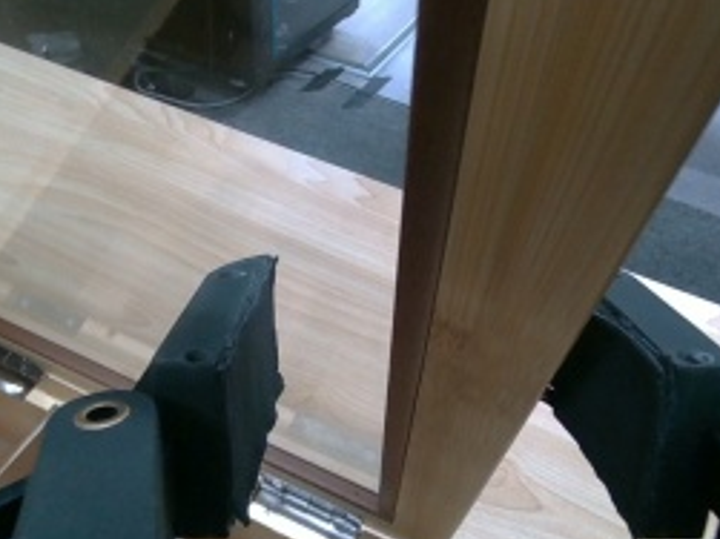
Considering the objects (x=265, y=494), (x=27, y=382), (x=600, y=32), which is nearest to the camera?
(x=600, y=32)

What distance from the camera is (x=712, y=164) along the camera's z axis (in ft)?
5.481

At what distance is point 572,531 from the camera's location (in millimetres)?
290

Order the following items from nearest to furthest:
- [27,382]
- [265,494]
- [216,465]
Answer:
[216,465], [265,494], [27,382]

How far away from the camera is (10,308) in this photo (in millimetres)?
248

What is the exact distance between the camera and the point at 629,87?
4.7cm

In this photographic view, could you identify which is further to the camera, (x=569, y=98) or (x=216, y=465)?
(x=216, y=465)

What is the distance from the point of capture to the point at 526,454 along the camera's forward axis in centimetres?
31.6

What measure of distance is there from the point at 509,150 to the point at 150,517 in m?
0.044

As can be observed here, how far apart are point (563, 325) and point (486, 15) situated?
39 millimetres

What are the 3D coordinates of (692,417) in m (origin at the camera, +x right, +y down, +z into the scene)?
(0.037, 0.016, 0.068)

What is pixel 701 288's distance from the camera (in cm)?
133.9

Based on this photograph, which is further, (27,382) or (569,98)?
(27,382)

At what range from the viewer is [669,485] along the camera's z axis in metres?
0.070

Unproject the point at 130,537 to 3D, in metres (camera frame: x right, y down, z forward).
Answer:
(-0.018, 0.022, 0.050)

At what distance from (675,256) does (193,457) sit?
4.996 feet

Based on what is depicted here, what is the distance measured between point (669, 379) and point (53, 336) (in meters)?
0.237

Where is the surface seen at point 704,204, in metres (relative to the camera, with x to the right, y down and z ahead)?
(0.861, -0.162, 1.548)

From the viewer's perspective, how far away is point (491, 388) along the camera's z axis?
89 mm

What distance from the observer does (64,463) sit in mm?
59

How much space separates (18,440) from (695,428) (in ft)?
0.945

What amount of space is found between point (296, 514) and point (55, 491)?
6.72 inches
